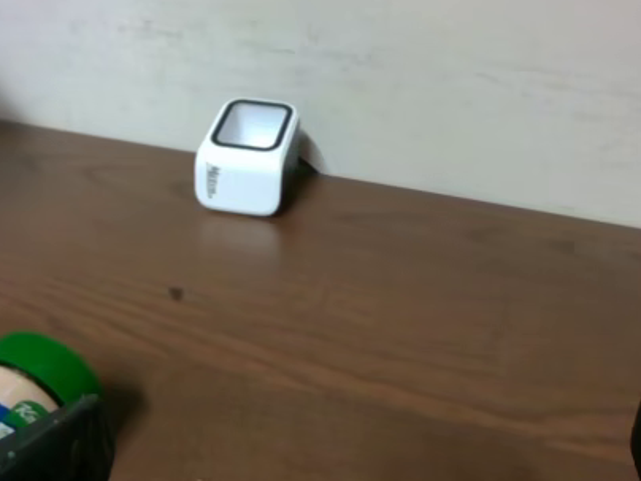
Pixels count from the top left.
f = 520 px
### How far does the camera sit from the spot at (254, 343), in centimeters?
It's 36.3 centimeters away.

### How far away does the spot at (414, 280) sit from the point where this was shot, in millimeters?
About 438 millimeters from the camera.

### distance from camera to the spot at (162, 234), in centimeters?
Its depth is about 49.1 centimeters.

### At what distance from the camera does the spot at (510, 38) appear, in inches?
Close to 19.6 inches.

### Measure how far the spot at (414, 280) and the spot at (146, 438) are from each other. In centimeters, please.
About 24.2 centimeters, straight-line.

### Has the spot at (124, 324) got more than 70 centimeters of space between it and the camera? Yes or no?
No

